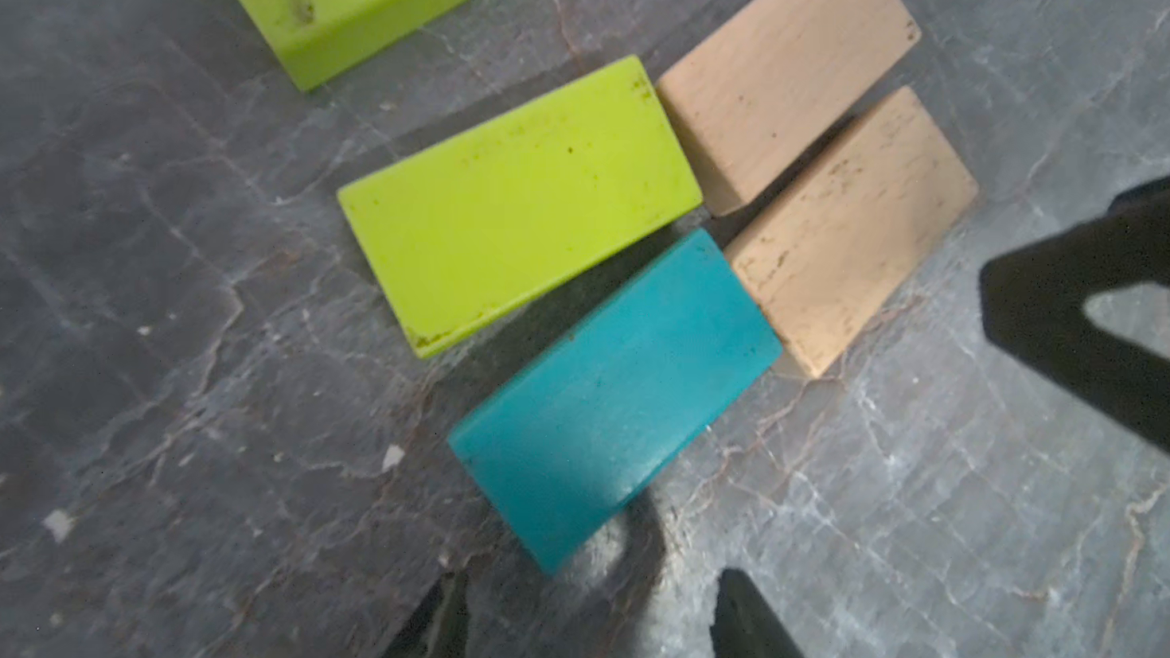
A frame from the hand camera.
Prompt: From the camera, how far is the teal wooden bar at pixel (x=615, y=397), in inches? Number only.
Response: 3.8

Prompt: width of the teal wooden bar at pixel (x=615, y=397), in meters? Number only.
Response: 0.030

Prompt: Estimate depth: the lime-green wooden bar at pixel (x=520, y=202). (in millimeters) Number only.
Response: 95

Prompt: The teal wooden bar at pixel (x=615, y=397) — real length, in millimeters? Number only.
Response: 60

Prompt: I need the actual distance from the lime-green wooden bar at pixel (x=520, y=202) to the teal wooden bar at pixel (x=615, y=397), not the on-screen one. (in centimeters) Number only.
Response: 3.7

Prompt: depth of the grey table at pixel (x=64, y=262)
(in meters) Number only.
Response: 0.090

